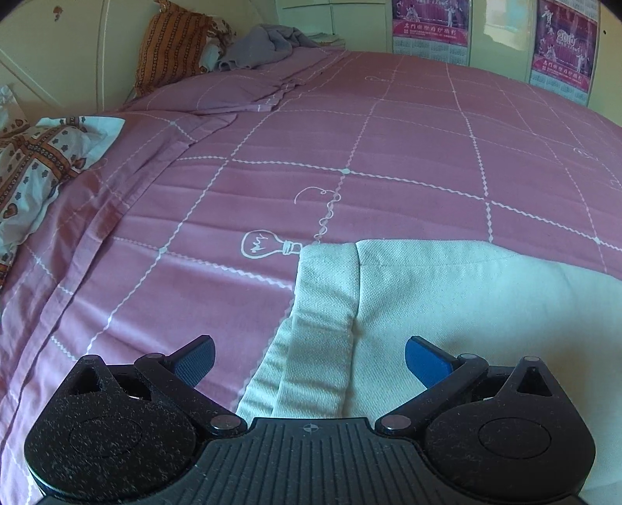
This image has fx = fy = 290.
- distance from the orange pillow at <171, 47> to point <490, 189>: 77cm
- which farther the pink checked bed cover at <350, 136> or point <490, 189>: the pink checked bed cover at <350, 136>
- Distance (point <99, 139>, the pink checked bed cover at <350, 136>): 38cm
- dist point <130, 343> to point <130, 217>: 19cm
